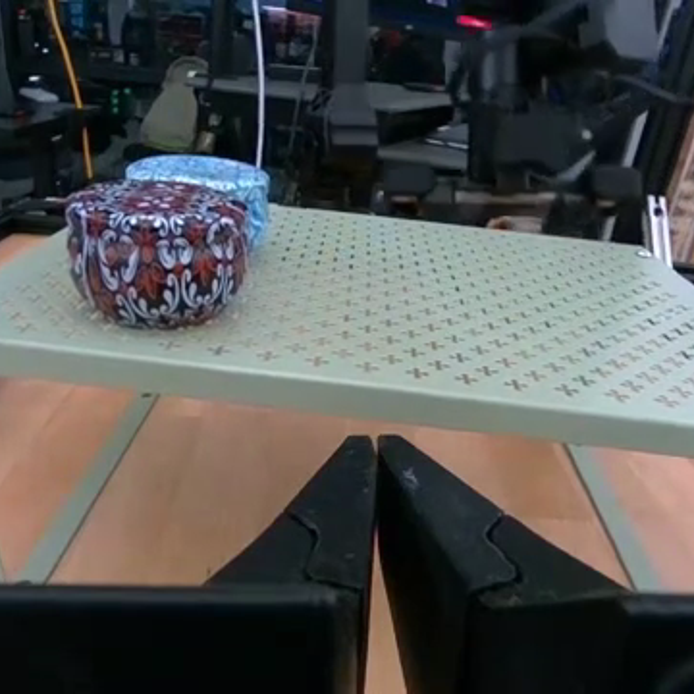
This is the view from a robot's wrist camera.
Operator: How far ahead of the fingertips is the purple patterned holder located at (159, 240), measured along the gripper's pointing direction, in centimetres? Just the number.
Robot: 8.6
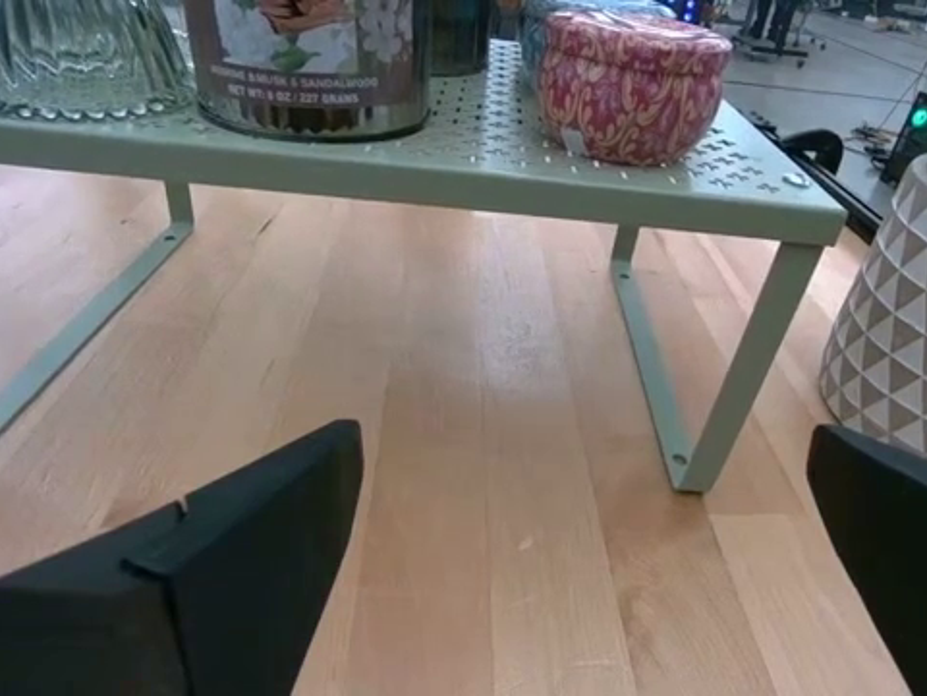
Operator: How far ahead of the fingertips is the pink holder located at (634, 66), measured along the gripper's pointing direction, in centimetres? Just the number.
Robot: 10.6
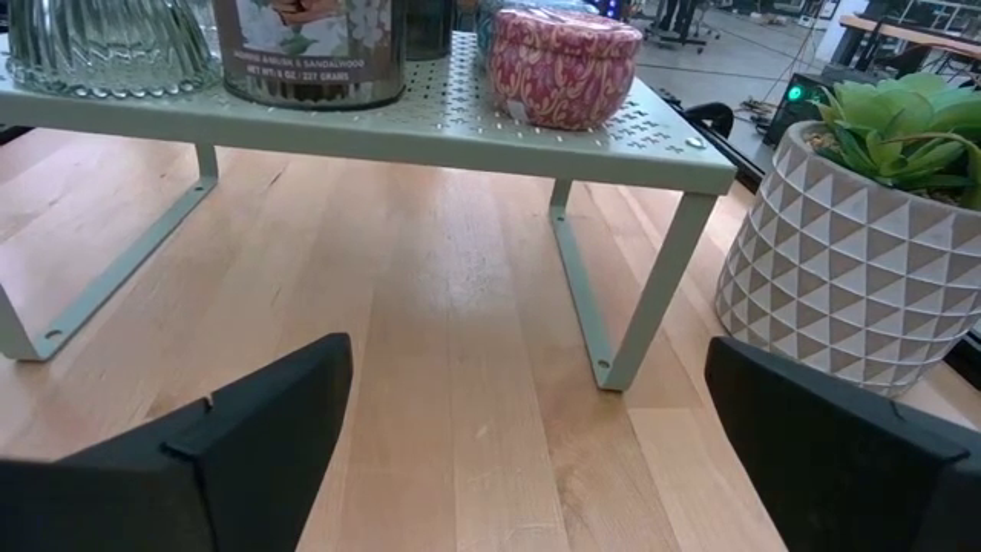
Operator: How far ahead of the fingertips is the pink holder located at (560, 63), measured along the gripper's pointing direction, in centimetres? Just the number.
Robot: 10.7
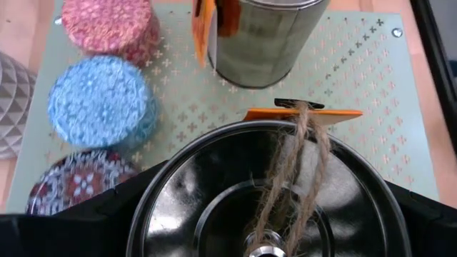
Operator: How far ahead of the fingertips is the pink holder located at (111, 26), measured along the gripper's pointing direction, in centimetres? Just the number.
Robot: 7.6
